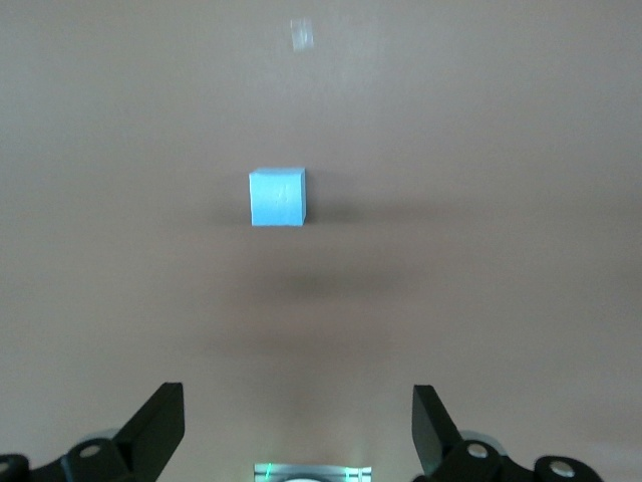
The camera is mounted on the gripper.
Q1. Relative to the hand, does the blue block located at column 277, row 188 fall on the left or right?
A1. Left

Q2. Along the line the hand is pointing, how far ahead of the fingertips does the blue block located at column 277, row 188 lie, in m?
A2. About 0.290 meters

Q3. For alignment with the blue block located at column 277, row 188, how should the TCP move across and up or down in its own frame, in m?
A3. 0.044 meters left, 0.102 meters up

